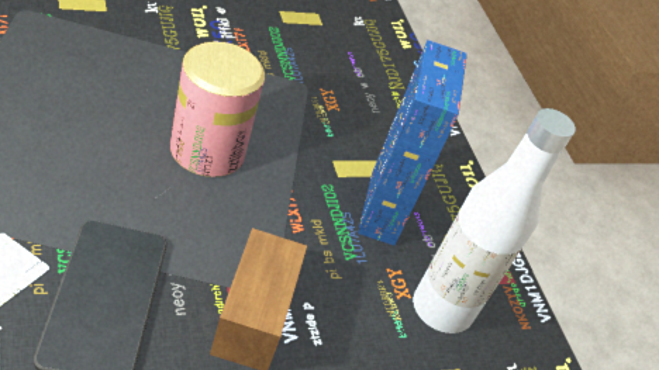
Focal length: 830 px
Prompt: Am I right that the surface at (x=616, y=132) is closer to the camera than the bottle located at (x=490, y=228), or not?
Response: nope

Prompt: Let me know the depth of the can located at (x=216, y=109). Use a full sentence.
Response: In camera coordinates, the can located at (x=216, y=109) has a depth of 0.741 meters.

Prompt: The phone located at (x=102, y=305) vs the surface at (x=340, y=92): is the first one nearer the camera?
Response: yep

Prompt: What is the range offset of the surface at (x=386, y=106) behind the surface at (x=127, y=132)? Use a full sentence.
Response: The distance from the camera to the surface at (x=386, y=106) exceeds that to the surface at (x=127, y=132) by 0.137 meters.

